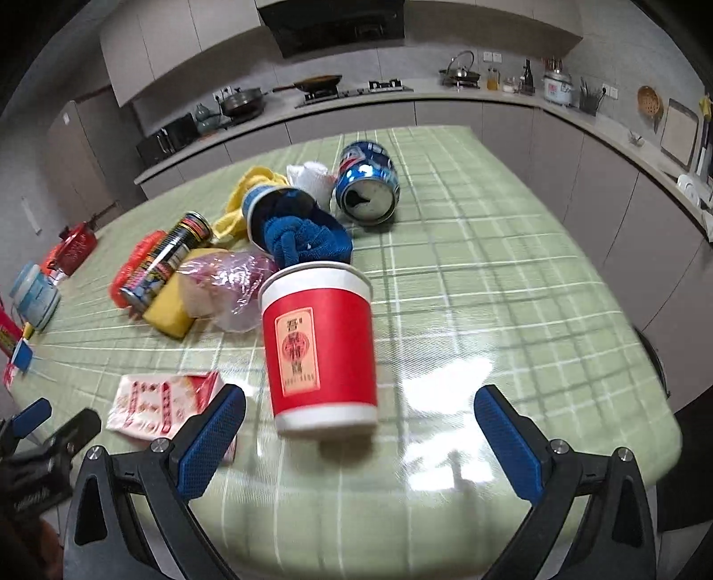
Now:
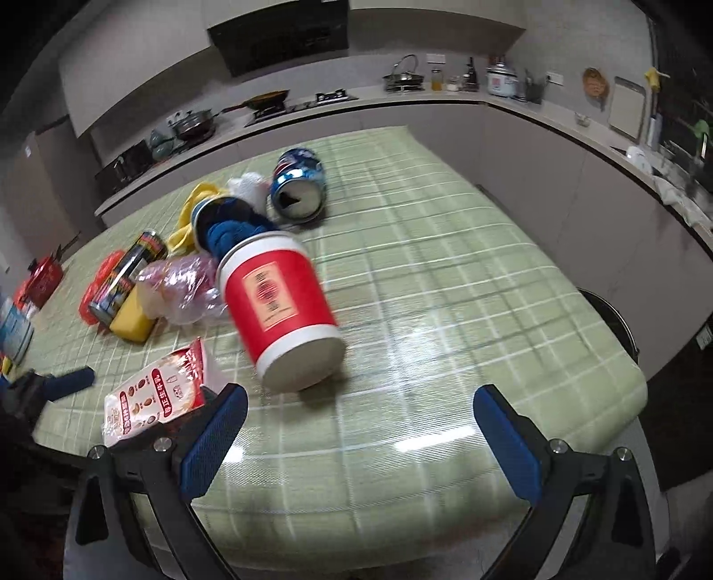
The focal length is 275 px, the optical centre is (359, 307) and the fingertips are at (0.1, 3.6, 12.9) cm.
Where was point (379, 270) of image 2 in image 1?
[454, 295]
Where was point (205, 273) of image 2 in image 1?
[262, 274]
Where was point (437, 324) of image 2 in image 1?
[512, 366]
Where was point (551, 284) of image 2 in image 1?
[617, 332]
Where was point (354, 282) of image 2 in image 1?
[428, 305]
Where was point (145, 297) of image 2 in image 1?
[187, 291]
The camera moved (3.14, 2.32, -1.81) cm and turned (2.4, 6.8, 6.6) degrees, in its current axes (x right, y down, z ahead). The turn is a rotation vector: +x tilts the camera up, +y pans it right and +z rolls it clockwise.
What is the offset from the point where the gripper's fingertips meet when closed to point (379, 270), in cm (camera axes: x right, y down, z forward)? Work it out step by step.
Same point in image 1: (454, 295)
Lens distortion: too large to triangulate
Depth ≈ 23.0 cm
Right of the camera = (x - centre x) * depth / focal length = (379 - 359) * 23.0 / 275 = 1.7 cm
Down from the camera = (y - centre y) * depth / focal length = (270 - 307) * 23.0 / 275 = -3.1 cm
Offset = (right, down, depth) - fingertips = (1.7, -3.1, 23.0) - (0.1, 3.6, 12.9) = (1.6, -6.7, 10.1) cm
If I closed now, would that point be between the fingertips? no
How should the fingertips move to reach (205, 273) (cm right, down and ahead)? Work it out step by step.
Same point in image 1: (262, 274)
Lens distortion: too large to triangulate
Depth ≈ 20.3 cm
Right of the camera ≈ -12.9 cm
Down from the camera ≈ -2.8 cm
Offset = (right, down, depth) - fingertips = (-12.9, -2.8, 20.3) - (0.1, 3.6, 12.9) = (-13.0, -6.4, 7.4) cm
If I closed now, would that point be between the fingertips? no
